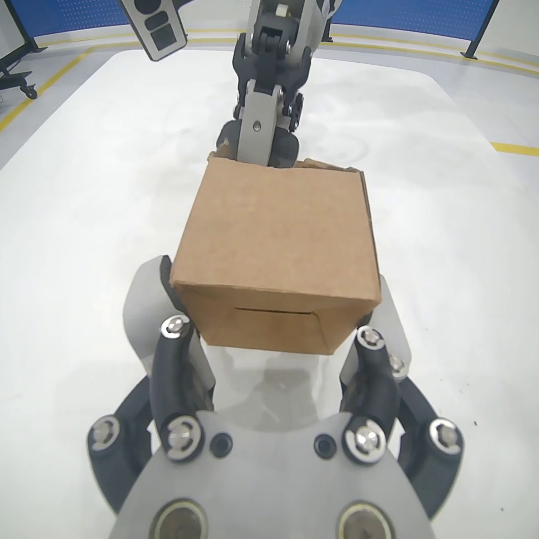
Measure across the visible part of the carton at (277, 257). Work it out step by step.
Actual size ≈ 7.7 cm
Edges: (178, 248), (377, 268)
Size in pixels = √((377 − 178)² + (268 − 248)²) = 200 px
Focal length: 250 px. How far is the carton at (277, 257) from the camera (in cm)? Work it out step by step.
Depth = focal length × actual size ÷ size in pixels = 250 × 7.7 ÷ 200 = 9.6 cm
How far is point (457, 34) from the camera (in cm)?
216.4
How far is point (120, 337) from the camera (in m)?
0.15
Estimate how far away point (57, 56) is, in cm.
205.5
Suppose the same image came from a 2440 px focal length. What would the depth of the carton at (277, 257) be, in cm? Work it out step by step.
Depth = focal length × actual size ÷ size in pixels = 2440 × 7.7 ÷ 200 = 93.9 cm
